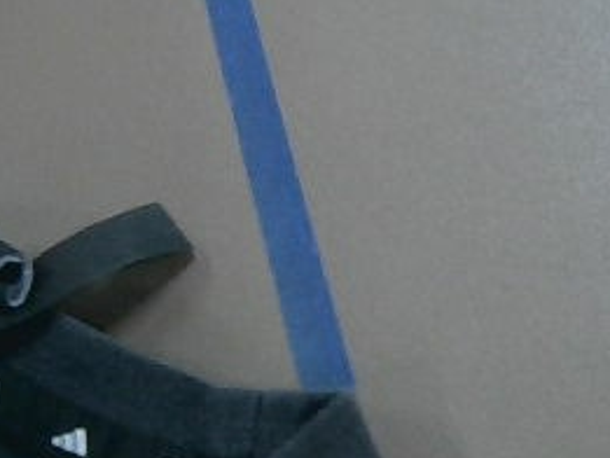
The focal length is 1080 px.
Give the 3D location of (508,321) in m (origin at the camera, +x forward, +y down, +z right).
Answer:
(0.197, 0.017, 0.038)

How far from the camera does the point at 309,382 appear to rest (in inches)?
7.92

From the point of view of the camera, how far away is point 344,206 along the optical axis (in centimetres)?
21.7

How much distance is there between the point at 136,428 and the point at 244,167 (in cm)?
6.1

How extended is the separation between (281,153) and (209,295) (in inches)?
1.35

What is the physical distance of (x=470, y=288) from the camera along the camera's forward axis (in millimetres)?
202

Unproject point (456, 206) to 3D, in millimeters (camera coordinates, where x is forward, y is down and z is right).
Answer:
(211, -4, 30)

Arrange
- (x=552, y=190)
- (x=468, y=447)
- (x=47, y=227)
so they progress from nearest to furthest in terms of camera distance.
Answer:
1. (x=468, y=447)
2. (x=552, y=190)
3. (x=47, y=227)

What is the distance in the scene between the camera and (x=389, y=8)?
23.8 cm

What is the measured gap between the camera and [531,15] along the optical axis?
0.229 metres

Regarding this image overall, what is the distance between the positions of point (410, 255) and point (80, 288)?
0.213ft

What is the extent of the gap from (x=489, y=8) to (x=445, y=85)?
2.2 cm

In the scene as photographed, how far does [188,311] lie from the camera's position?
0.704 ft

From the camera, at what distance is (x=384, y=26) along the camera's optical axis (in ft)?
0.775

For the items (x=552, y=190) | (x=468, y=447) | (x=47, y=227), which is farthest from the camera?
(x=47, y=227)

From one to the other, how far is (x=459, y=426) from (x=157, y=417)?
0.176 feet

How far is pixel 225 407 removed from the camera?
192mm

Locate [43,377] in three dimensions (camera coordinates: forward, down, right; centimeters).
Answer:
(20.3, 2.7, -4.8)

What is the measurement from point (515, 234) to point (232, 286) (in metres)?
0.056

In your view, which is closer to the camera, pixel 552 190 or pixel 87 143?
pixel 552 190

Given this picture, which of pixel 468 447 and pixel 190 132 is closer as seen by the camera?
pixel 468 447

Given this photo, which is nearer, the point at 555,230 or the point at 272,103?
the point at 555,230

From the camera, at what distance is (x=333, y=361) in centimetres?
20.2
